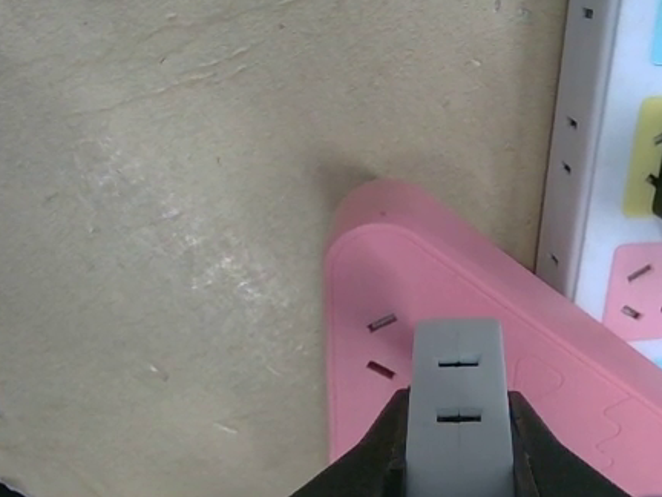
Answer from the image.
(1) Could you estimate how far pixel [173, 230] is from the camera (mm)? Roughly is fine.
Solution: 202 millimetres.
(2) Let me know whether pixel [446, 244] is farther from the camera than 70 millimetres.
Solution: Yes.
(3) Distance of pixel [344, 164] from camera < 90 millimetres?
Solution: No.
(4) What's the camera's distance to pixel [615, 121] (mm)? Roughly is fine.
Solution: 166 millimetres.
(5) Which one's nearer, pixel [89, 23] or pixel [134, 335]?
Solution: Pixel [89, 23].
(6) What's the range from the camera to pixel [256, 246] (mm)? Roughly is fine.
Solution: 206 millimetres.
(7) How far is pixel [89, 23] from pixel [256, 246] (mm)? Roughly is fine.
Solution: 70 millimetres.
